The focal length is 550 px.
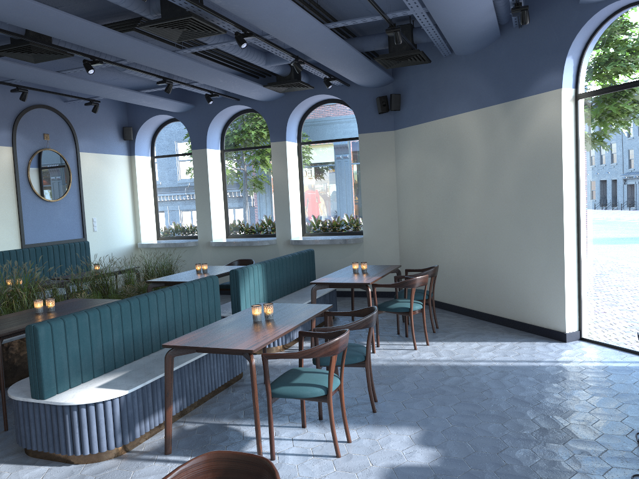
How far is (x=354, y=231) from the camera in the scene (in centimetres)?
967

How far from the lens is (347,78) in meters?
8.97

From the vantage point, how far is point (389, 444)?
3.73 meters

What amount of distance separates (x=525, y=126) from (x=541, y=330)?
2.30 meters

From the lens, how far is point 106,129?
10.1 m

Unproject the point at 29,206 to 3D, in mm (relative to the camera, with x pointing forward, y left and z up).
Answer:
(8531, 4478, 505)

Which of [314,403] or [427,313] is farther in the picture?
[427,313]

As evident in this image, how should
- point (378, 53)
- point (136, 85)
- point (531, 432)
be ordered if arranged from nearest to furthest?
1. point (531, 432)
2. point (378, 53)
3. point (136, 85)

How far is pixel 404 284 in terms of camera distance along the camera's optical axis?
5.86 meters

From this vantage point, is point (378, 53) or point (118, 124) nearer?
point (378, 53)

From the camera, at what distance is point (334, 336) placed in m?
3.86

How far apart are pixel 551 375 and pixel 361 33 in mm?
5082

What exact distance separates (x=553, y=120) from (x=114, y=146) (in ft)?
25.3

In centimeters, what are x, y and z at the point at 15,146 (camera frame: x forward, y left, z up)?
(830, 456, 140)

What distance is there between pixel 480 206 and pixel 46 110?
6.88 meters

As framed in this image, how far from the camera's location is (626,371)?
492 centimetres

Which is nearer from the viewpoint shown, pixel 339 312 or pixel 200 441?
pixel 200 441

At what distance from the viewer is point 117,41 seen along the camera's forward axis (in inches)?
227

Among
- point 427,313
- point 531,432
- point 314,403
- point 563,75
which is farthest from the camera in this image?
point 427,313

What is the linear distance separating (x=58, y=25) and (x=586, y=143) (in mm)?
5318

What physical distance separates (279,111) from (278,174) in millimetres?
1070

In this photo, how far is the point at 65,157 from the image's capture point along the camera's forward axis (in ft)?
30.2

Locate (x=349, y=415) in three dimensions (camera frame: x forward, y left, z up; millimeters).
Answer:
(4249, -228, -1353)
